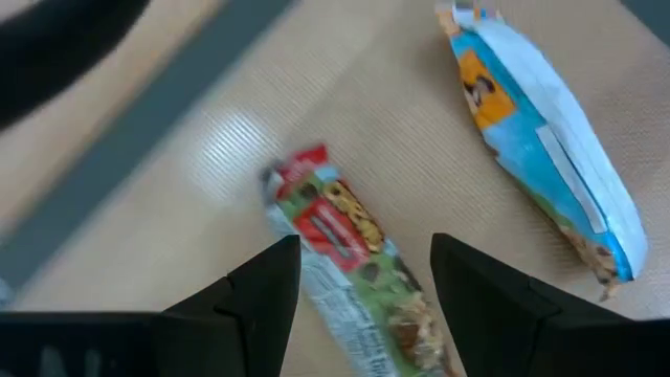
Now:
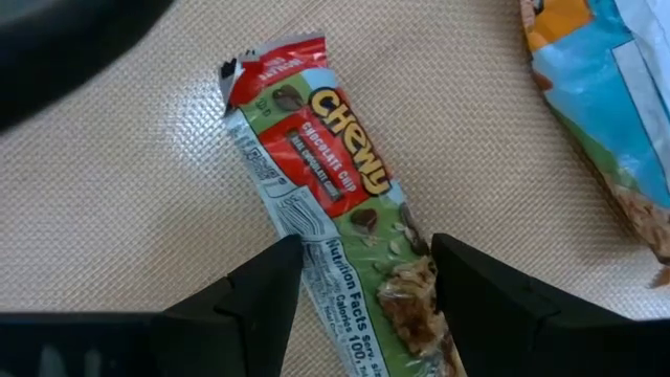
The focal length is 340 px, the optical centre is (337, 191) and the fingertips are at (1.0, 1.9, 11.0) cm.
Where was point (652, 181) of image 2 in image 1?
[581, 223]
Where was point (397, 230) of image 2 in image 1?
[394, 276]
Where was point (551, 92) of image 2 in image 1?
[499, 158]
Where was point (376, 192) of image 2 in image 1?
[376, 250]
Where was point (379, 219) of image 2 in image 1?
[380, 269]
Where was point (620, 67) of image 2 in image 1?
[542, 142]
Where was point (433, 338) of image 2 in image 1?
[433, 354]
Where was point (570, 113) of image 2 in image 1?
[515, 173]
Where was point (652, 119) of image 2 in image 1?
[570, 179]
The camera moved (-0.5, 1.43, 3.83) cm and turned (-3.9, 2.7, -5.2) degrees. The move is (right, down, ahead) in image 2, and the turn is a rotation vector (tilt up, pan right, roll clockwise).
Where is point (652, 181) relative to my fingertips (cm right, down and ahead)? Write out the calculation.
Same point in image 1: (581, 223)
Lens distortion: small
With the camera's turn undone = (581, 223) rotated by (3.9, -2.7, 5.2) degrees = (553, 220)
Shift in x = 553 − 652 = -99 px
Pixels from centre = 553 − 337 = 216 px
Depth = (focal length × move right − pixels from centre × move ahead) ÷ shift = (340 × (-0.5) − 216 × 3.83) ÷ (-99) = (-170 − 827.28) ÷ (-99) = -997.28 ÷ (-99) = 10.1 cm
Right of the camera = (x − centre x) × depth ÷ focal length = (652 − 337) × 10.1 ÷ 340 = 9.4 cm
Down from the camera = (y − centre y) × depth ÷ focal length = (181 − 191) × 10.1 ÷ 340 = -0.3 cm
Offset = (right, down, depth) − fingertips = (9.4, -0.3, 10.1) − (1.0, 1.9, 11.0) = (8.4, -2.2, -0.9) cm
Between the fingers? no
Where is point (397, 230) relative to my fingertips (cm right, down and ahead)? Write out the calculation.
Same point in image 1: (394, 276)
Lens distortion: small
With the camera's turn undone = (394, 276) rotated by (3.9, -2.7, 5.2) degrees = (370, 255)
Shift in x = 370 − 397 = -27 px
Pixels from centre = 370 − 337 = 33 px
Depth = (focal length × move right − pixels from centre × move ahead) ÷ shift = (340 × (-0.5) − 33 × 3.83) ÷ (-27) = (-170 − 126.39) ÷ (-27) = -296.39 ÷ (-27) = 11.0 cm
Right of the camera = (x − centre x) × depth ÷ focal length = (397 − 337) × 11.0 ÷ 340 = 1.9 cm
Down from the camera = (y − centre y) × depth ÷ focal length = (230 − 191) × 11.0 ÷ 340 = 1.3 cm
Offset = (right, down, depth) − fingertips = (1.9, 1.3, 11.0) − (1.0, 1.9, 11.0) = (0.9, -0.6, 0.0) cm
Between the fingers? yes
